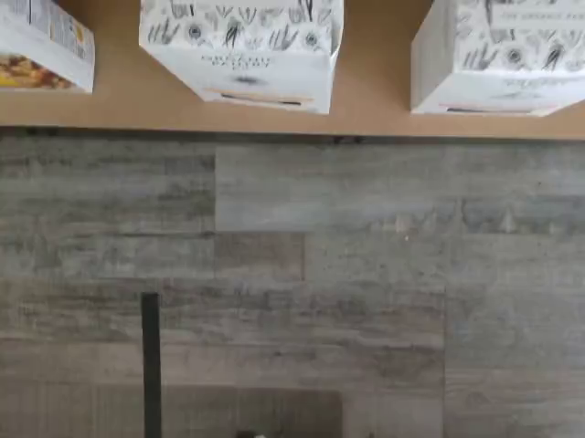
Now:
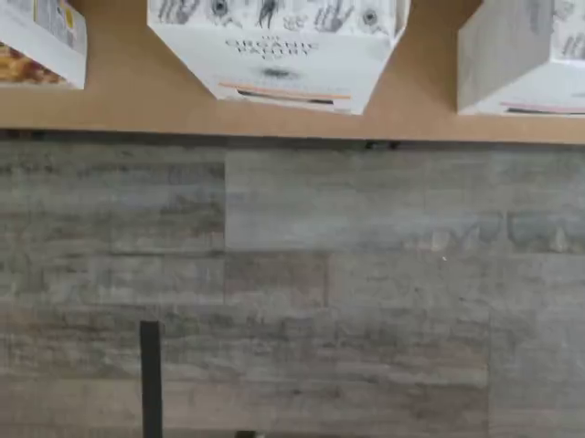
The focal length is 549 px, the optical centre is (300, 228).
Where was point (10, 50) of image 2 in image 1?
[31, 63]
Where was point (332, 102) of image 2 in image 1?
[299, 103]
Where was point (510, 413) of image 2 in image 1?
[463, 373]
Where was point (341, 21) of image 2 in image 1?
[289, 42]
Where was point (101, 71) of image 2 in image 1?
[107, 77]
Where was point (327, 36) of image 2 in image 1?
[279, 53]
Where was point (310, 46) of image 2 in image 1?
[268, 60]
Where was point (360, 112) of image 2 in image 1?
[327, 112]
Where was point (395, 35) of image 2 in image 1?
[331, 52]
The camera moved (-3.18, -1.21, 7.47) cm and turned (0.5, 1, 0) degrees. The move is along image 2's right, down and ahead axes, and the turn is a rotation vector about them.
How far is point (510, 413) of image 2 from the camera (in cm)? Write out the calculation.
Same point in image 1: (463, 373)
Lens distortion: small
With the camera's turn undone = (463, 373) rotated by (-0.5, -1, 0) degrees = (453, 377)
Shift in x = 453 - 510 = -57 px
Pixels from centre = 453 - 300 = 153 px
Depth = (focal length · move right - pixels from centre · move ahead) / shift = (549 · (-3.18) - 153 · 7.47) / (-57) = (-1745.82 - 1142.91) / (-57) = -2888.73 / (-57) = 50.7 cm
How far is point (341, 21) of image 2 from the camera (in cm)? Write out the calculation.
Same point in image 1: (289, 42)
Lens distortion: small
With the camera's turn undone = (289, 42) rotated by (-0.5, -1, 0) degrees = (279, 47)
Shift in x = 279 - 341 = -62 px
Pixels from centre = 279 - 300 = -21 px
Depth = (focal length · move right - pixels from centre · move ahead) / shift = (549 · (-3.18) - (-21) · 7.47) / (-62) = (-1745.82 - (-156.87)) / (-62) = -1588.95 / (-62) = 25.6 cm
